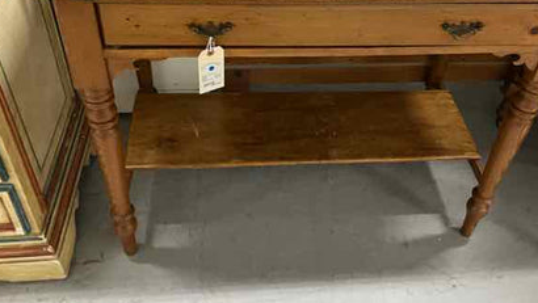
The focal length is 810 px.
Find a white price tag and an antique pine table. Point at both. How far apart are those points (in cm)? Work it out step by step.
White price tag: at (211, 70), depth ≈ 135.7 cm
Antique pine table: at (311, 17), depth ≈ 134.6 cm
Difference in the image plane ≈ 18.9 cm
Depth difference = 135.7 − 134.6 = 1.1 cm
Straight-line distance = √(difference in the image plane² + depth difference²) = √(18.9² + 1.1²) = 18.9 cm
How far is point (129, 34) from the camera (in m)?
1.326
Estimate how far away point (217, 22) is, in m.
1.329
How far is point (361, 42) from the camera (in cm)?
138.8
